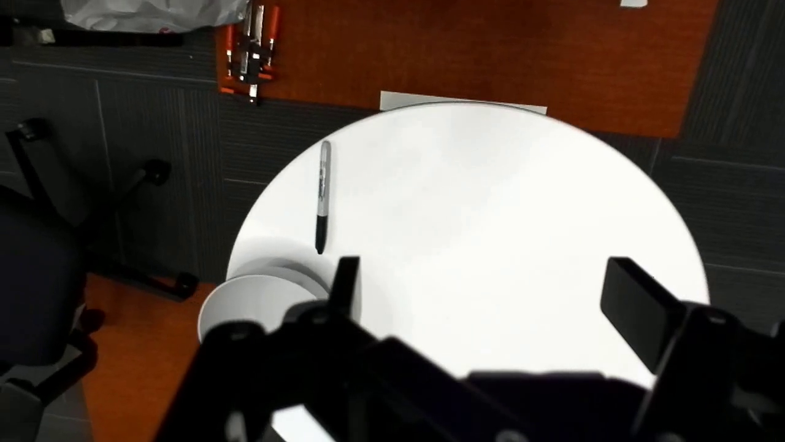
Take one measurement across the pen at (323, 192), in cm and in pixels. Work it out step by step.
Actual size: about 13.8 cm
Endpoints: (320, 253), (326, 141)
Apparent size = sqrt((326 - 320)^2 + (253 - 141)^2) = 112 px
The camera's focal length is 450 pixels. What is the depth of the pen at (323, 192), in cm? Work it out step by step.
Depth = focal length * actual size / apparent size = 450 * 13.8 / 112 = 55.4 cm
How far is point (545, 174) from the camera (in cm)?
50.0
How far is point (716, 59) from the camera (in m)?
1.131
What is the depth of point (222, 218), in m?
1.356
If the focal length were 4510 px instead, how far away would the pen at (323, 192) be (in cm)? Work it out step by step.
Depth = focal length * actual size / apparent size = 4510 * 13.8 / 112 = 555.7 cm
